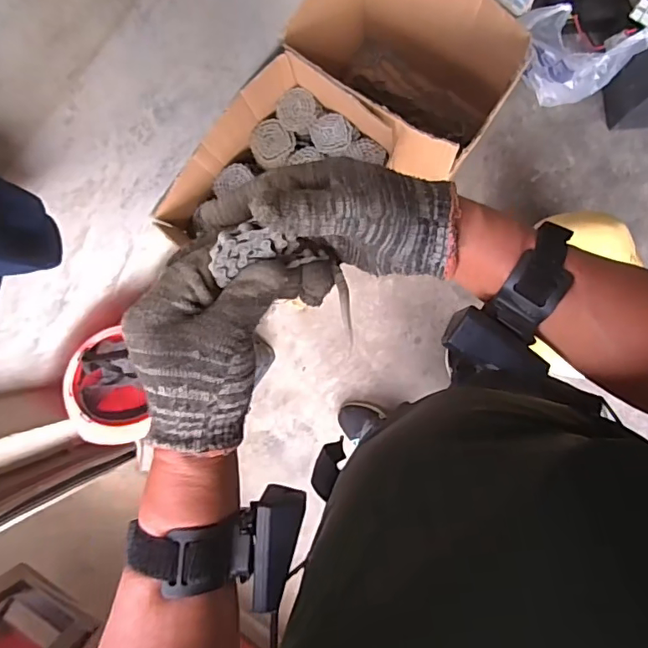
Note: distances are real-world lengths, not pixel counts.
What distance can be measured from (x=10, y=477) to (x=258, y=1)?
3.109 feet

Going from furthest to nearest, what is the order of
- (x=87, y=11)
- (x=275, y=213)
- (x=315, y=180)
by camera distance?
(x=87, y=11) → (x=315, y=180) → (x=275, y=213)

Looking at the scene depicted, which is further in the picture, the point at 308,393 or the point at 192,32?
the point at 308,393

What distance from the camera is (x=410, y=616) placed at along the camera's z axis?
218 millimetres

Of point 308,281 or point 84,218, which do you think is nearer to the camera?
point 308,281

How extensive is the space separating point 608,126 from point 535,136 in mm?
202

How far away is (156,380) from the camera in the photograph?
315 millimetres

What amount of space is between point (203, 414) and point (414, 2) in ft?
3.76

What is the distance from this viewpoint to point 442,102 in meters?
1.30

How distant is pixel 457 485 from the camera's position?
275mm

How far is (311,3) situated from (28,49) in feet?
2.43

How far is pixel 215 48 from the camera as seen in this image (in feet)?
2.84

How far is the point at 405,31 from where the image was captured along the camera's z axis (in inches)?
46.69

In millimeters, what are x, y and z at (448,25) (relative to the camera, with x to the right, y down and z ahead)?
(295, -702, 1074)

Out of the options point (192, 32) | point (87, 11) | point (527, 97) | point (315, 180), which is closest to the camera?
point (315, 180)

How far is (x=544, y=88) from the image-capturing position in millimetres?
1204

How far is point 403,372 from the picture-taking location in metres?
1.33

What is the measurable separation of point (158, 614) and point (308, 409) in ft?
3.52

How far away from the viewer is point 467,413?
0.35 meters

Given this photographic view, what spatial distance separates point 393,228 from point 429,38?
1099 millimetres

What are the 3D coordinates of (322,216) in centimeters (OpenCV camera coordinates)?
(0.2, -6.7, 30.0)

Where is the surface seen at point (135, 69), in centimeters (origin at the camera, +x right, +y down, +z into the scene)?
(-27.2, -38.3, 74.7)

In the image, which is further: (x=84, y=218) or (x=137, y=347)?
(x=84, y=218)
